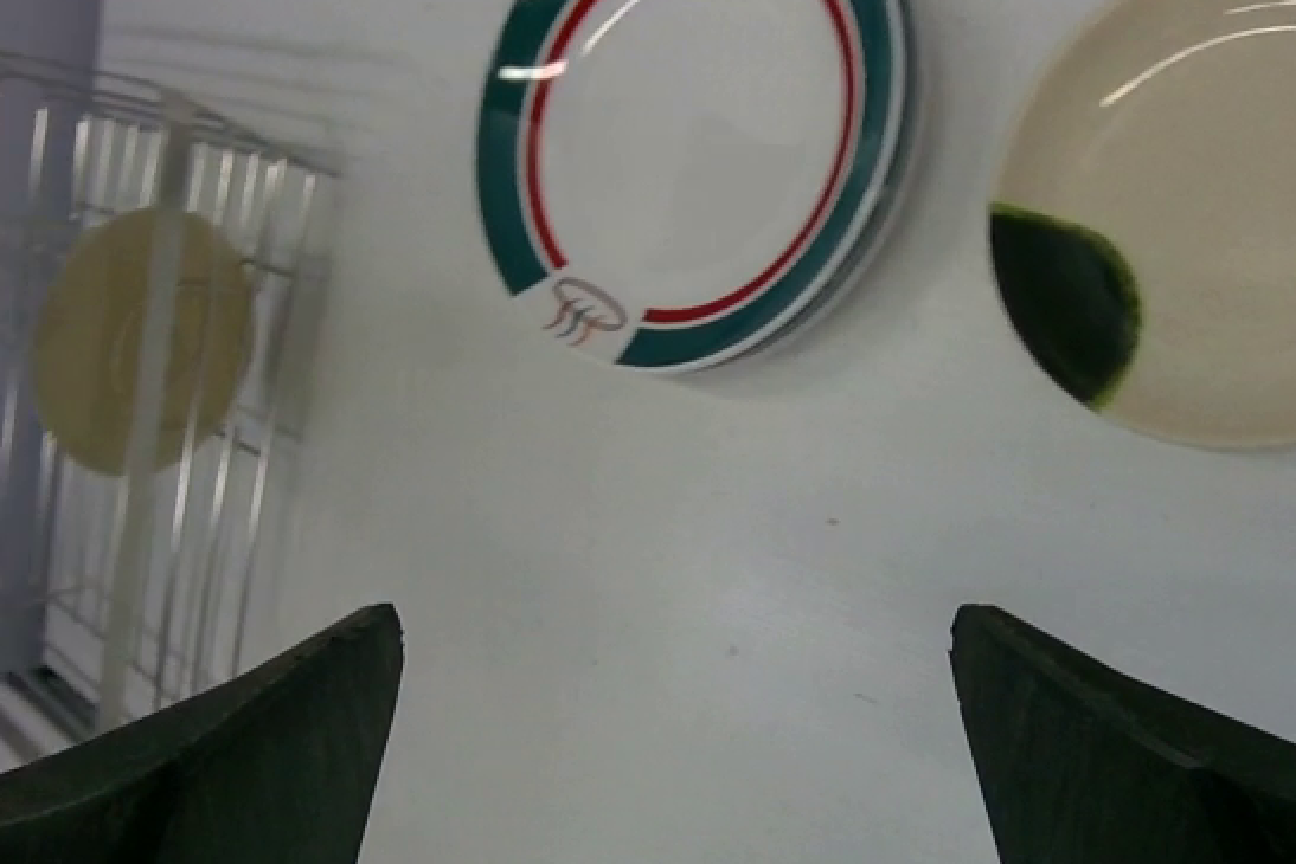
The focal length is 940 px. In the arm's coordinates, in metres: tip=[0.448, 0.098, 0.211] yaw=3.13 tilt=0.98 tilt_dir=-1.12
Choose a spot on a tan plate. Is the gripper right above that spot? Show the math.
Tan plate: at (86, 351)
Going straight down, the gripper lands at: (1017, 544)
Gap right in the image ≈ -0.393 m
Gap up in the image ≈ 0.088 m
Image right, in the arm's axes = (cos(yaw), sin(yaw)) = (cos(3.13), sin(3.13)) = (-1.000, 0.012)
Image up, in the arm's axes = (-sin(yaw), cos(yaw)) = (-0.012, -1.000)
Move = gap right × image right + gap up × image up = -0.393 × (-1.000, 0.012) + 0.088 × (-0.012, -1.000) = (0.392, -0.093) m
Target = tip + move = (0.448, 0.098) + (0.392, -0.093) = (0.840, 0.005) m
Distance to move = √(0.392² + (-0.093)²) = 0.403 m
Lined up (within 0.02 m)? 0.403 ≥ 0.02, so no
